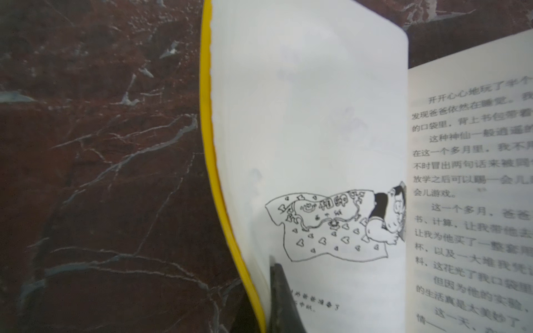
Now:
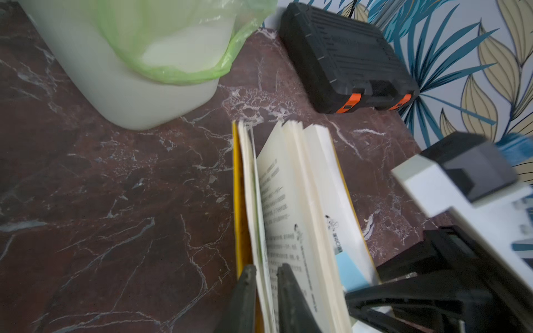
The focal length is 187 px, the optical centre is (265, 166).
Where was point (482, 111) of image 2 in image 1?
out of view
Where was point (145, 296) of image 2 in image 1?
[184, 242]
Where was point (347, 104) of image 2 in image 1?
out of view
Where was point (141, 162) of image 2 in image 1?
[174, 11]
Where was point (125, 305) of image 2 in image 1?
[155, 250]
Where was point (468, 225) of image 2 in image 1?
out of view
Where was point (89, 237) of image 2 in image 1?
[97, 132]
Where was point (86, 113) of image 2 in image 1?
out of view
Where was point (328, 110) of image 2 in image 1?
out of view
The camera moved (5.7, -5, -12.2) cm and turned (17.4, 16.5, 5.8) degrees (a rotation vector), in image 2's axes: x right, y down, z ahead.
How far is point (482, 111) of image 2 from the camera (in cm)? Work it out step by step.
In image 1: out of view, so can't triangulate
Estimated depth: about 49.0 cm
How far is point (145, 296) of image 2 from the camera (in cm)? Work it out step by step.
In image 1: (184, 242)
Lens distortion: small, but non-square pixels can throw off triangulation
Estimated depth: about 20.3 cm
